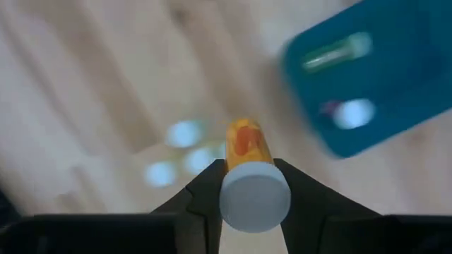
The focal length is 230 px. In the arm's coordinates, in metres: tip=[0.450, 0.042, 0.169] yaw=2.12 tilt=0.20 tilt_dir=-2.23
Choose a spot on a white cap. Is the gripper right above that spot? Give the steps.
White cap: pixel (254, 194)
Spot straight below the gripper: (250, 167)
Error right in the picture ≈ 0.001 m
Error up in the picture ≈ 0.003 m
Picture right, in the arm's axes = (cos(yaw), sin(yaw)) = (cos(2.12), sin(2.12)) = (-0.522, 0.853)
Picture up, in the arm's axes = (-sin(yaw), cos(yaw)) = (-0.853, -0.522)
Move = error right × picture right + error up × picture up = 0.001 × (-0.522, 0.853) + 0.003 × (-0.853, -0.522) = (-0.003, -0.001) m
New position = tip + move = (0.450, 0.042) + (-0.003, -0.001) = (0.447, 0.041) m
Distance to move = √((-0.003)² + (-0.001)²) = 0.003 m
Lined up (within 0.02 m)? 0.003 < 0.02, so yes
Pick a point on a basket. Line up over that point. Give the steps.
Basket: pixel (374, 85)
Spot straight below the gripper: (250, 167)
Error right in the picture ≈ 0.150 m
Error up in the picture ≈ 0.044 m
Picture right, in the arm's axes = (cos(yaw), sin(yaw)) = (cos(2.12), sin(2.12)) = (-0.522, 0.853)
Picture up, in the arm's axes = (-sin(yaw), cos(yaw)) = (-0.853, -0.522)
Move = error right × picture right + error up × picture up = 0.150 × (-0.522, 0.853) + 0.044 × (-0.853, -0.522) = (-0.116, 0.105) m
New position = tip + move = (0.450, 0.042) + (-0.116, 0.105) = (0.334, 0.147) m
Distance to move = √((-0.116)² + 0.105²) = 0.156 m
Lined up already (within 0.02 m)? 0.156 ≥ 0.02, so no
